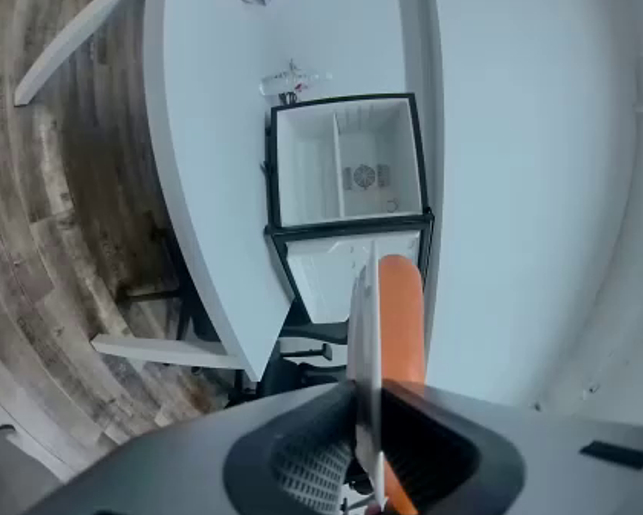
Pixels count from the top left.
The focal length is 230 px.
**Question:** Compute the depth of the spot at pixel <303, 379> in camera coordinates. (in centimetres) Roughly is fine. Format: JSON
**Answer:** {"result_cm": 142}

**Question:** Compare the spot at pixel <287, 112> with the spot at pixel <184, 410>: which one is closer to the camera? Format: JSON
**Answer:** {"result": "spot at pixel <287, 112>"}

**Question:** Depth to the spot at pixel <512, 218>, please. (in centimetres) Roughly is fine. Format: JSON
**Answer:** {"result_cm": 103}

